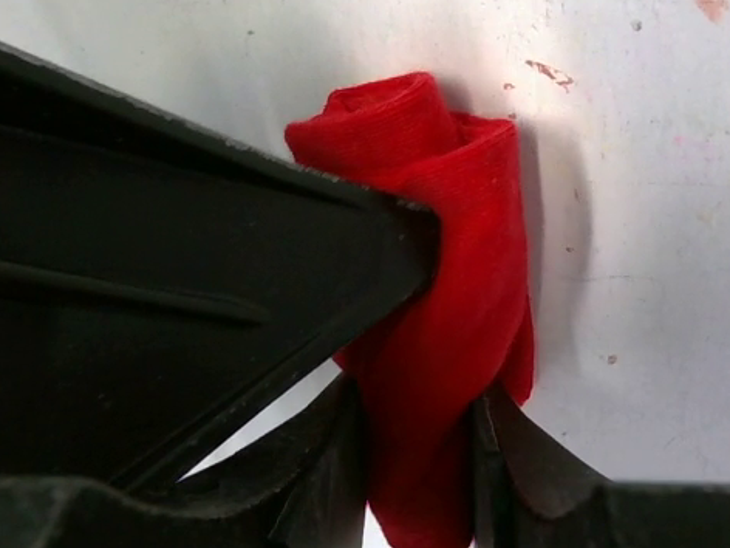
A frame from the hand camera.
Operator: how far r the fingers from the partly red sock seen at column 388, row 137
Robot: 6.5 cm
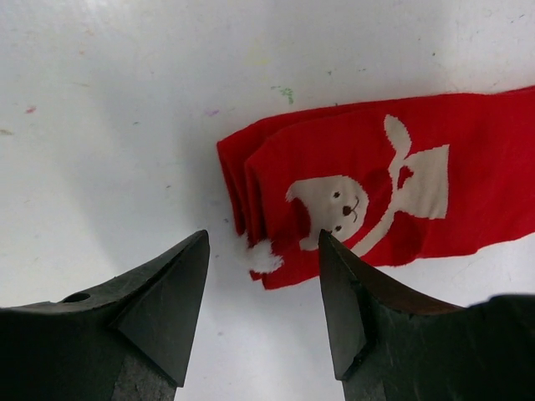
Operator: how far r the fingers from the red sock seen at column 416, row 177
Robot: 7.5 cm
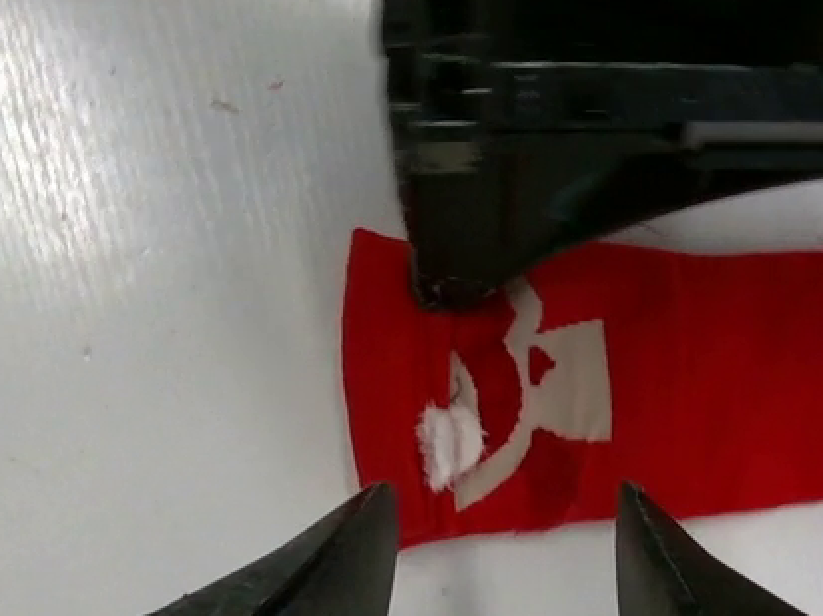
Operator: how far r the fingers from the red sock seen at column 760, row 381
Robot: 12.7 cm
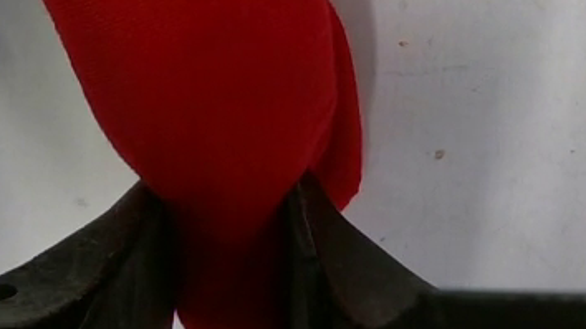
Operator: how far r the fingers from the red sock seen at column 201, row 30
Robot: 5.4 cm
